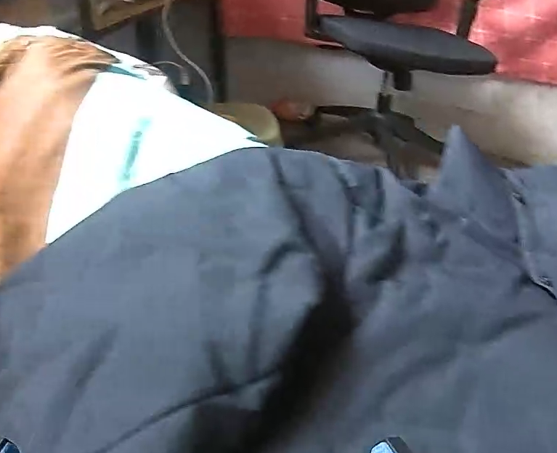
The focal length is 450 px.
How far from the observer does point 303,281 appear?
0.753 feet

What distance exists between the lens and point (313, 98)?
1.793 m

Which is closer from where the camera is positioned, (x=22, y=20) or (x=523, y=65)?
(x=22, y=20)

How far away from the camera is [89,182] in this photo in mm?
322

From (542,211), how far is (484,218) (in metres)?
0.080

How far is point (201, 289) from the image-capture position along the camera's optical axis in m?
0.213

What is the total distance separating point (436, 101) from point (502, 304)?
1621mm

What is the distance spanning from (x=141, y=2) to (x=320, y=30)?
1.850ft

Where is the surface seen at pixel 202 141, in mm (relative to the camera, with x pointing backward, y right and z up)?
(-368, -61, 72)

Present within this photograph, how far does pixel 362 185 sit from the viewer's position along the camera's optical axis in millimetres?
356

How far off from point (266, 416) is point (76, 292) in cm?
12.1

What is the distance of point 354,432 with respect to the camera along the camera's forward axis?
0.199 m

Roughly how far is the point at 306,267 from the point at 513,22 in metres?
1.731

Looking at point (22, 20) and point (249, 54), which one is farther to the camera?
point (249, 54)

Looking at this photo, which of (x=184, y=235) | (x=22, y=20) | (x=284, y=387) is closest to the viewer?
(x=284, y=387)

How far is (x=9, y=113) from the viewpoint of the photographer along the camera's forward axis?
1.272 feet

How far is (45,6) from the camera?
0.620 meters

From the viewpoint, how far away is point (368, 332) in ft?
0.825

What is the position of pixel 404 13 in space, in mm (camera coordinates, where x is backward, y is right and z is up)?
(-1419, 468, 764)

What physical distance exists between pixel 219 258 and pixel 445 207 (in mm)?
231

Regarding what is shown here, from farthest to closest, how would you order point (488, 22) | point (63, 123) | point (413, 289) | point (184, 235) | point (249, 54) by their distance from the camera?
point (249, 54)
point (488, 22)
point (63, 123)
point (413, 289)
point (184, 235)

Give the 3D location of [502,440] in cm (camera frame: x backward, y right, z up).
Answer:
(-20.0, 12.7, -10.5)

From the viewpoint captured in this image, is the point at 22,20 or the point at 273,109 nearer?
the point at 22,20
